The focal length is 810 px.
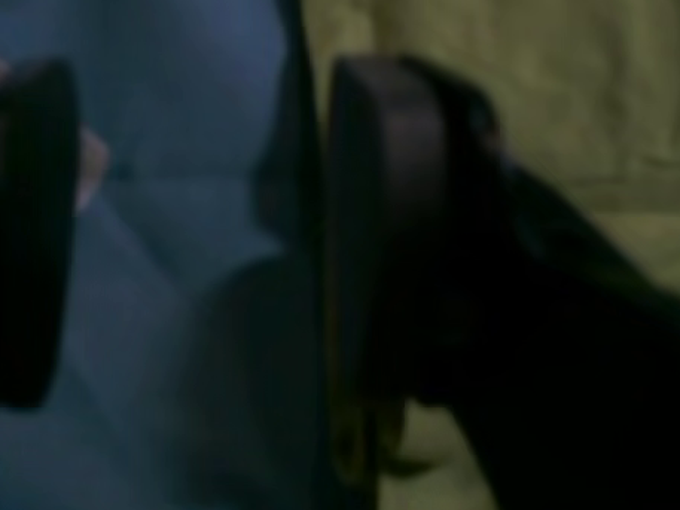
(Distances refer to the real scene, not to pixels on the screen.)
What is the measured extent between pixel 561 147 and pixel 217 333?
0.353ft

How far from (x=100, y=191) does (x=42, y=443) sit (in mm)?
70

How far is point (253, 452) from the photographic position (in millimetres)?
216

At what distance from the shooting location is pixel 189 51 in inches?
8.94

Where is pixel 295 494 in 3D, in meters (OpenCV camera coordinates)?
(-0.013, 0.062, 0.215)

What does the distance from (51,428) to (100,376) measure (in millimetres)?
19

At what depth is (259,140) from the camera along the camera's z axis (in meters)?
0.226

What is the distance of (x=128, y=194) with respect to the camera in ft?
0.725

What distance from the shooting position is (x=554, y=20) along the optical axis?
236 mm

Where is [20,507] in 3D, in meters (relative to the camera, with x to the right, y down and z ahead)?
(-0.085, 0.067, 0.209)

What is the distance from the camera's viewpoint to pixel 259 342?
21.9cm

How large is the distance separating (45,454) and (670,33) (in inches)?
8.20

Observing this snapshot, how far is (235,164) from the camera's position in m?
0.224

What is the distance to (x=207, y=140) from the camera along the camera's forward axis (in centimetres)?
22.4

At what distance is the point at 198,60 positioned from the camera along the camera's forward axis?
22.7 cm

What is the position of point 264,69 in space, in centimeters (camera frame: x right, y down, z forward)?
(-2.2, -5.3, 22.8)

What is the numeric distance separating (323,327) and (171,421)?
0.156 ft
